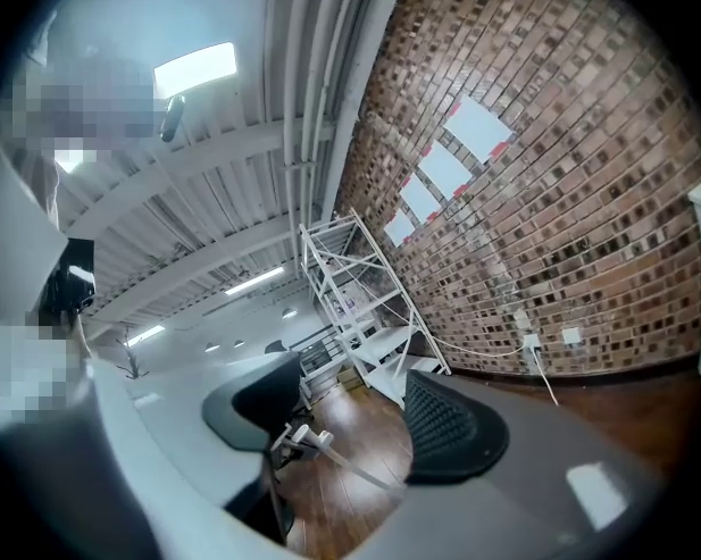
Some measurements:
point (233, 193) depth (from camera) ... 1.8 meters
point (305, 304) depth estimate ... 5.1 meters
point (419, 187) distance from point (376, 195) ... 0.5 meters
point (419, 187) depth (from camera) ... 1.0 meters
